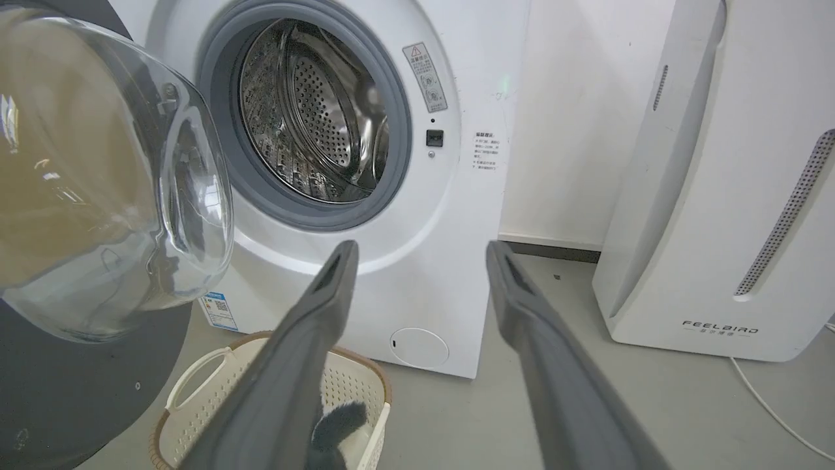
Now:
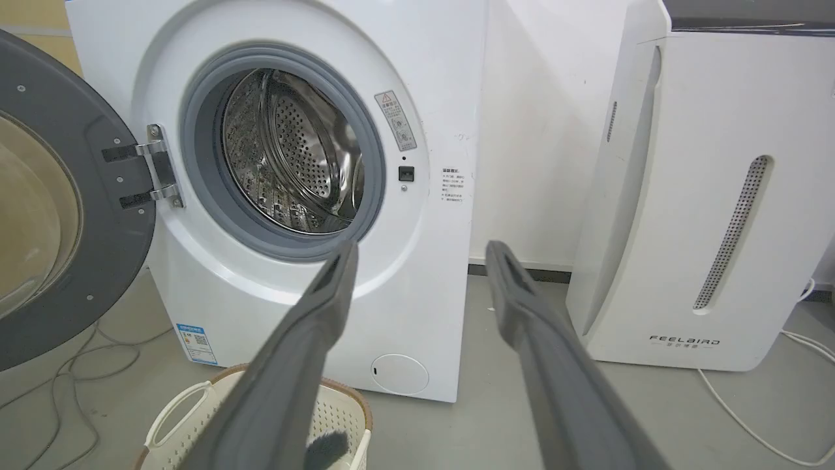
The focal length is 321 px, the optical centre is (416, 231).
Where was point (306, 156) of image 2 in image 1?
[325, 123]
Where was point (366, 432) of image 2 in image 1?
[386, 405]
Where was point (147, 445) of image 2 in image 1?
[168, 408]
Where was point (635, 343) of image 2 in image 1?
[666, 328]
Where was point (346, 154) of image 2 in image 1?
[367, 120]
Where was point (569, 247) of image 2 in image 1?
[598, 225]
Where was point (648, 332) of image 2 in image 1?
[681, 317]
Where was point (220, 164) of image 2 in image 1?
[238, 127]
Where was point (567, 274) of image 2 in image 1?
[596, 253]
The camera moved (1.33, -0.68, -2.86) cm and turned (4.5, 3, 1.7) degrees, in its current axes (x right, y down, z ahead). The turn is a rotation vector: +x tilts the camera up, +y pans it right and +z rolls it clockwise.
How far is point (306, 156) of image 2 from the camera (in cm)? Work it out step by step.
Match in image 1: (325, 123)
Lens distortion: small
Without the rotation = (325, 123) rotated by (-4.5, -3, -1.7) degrees = (306, 152)
Disparity in y = 152 - 156 = -4 px, too small to triangulate
Estimated depth ≈ 86.7 cm
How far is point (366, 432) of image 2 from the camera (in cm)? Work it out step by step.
Match in image 1: (386, 405)
Lens distortion: small
Without the rotation = (386, 405) rotated by (-4.5, -3, -1.7) degrees = (373, 441)
Disparity in y = 441 - 432 = 9 px, too small to triangulate
Estimated depth ≈ 44.0 cm
